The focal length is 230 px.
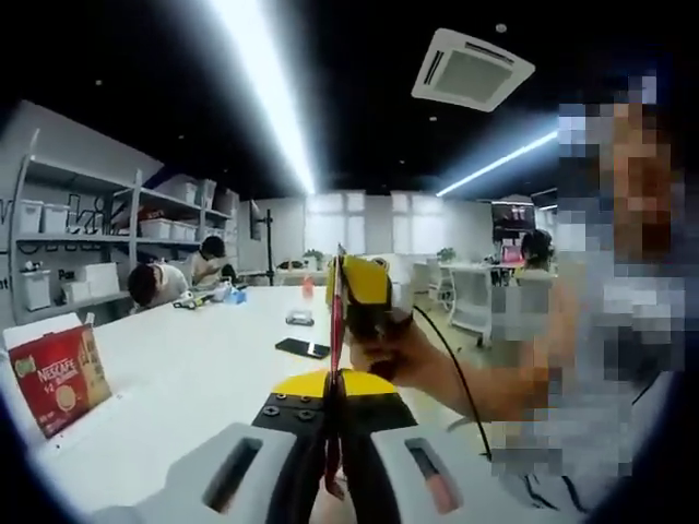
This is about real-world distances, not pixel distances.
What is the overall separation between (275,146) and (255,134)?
495 mm

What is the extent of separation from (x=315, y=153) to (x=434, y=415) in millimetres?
3771

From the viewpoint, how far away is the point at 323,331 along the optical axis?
80.4 cm

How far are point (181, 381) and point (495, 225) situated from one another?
9.796 feet

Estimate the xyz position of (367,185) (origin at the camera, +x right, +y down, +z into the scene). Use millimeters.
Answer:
(610, -1799, 5071)

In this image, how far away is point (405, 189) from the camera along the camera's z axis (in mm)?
5223

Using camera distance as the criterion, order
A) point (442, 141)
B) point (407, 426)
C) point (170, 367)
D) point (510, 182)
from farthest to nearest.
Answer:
point (510, 182) > point (442, 141) > point (170, 367) > point (407, 426)

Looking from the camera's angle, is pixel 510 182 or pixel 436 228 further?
pixel 436 228

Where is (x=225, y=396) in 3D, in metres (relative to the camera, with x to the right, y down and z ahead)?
(-0.234, 0.270, 0.367)

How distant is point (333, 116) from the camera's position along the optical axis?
238.2 centimetres

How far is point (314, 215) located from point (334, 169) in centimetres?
168.5

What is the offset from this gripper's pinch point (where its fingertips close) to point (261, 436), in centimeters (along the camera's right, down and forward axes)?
(-2.3, 0.5, -6.9)

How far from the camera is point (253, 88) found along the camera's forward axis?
66.62 inches

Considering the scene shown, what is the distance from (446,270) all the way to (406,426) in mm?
3934

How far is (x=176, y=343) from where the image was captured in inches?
22.99

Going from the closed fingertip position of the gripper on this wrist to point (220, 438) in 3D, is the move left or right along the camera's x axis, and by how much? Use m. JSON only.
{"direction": "left", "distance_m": 0.036}

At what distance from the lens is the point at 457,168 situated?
3.719 m

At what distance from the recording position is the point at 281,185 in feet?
15.693

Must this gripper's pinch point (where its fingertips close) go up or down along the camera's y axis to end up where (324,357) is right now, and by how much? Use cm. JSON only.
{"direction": "down", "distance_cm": 20.6}

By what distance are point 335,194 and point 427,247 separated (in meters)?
2.626

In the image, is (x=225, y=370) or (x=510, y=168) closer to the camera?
(x=225, y=370)

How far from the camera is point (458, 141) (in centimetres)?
270.8

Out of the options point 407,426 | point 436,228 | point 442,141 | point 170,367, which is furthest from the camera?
point 436,228

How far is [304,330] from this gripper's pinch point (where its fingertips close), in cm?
73.3

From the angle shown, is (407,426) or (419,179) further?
(419,179)

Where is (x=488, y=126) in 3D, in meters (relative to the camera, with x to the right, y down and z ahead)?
(1.904, -1.767, 2.114)

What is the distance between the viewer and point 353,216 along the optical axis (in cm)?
555.6
